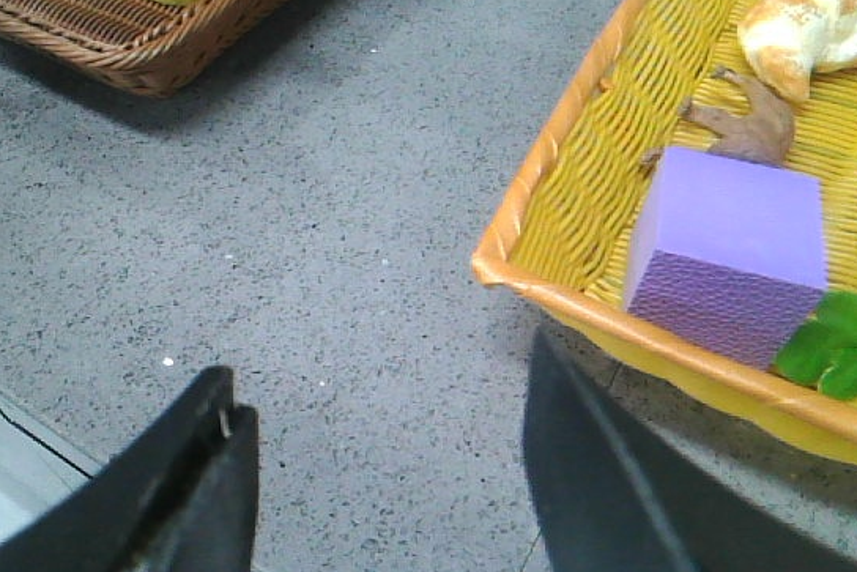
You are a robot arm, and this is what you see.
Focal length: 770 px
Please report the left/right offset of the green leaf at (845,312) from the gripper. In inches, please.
right by 7.1

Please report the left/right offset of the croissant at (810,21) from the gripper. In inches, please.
right by 8.9

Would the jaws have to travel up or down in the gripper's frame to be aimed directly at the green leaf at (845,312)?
down

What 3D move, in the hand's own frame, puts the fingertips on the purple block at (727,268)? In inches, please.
right by 5.0, down by 2.0, forward by 6.4

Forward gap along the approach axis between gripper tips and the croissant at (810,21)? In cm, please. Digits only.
32.5

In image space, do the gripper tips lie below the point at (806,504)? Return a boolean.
false

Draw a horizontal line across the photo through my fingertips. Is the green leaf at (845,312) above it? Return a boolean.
true

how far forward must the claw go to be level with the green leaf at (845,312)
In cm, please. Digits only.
17.4

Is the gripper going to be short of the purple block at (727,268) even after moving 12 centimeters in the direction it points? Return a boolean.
true

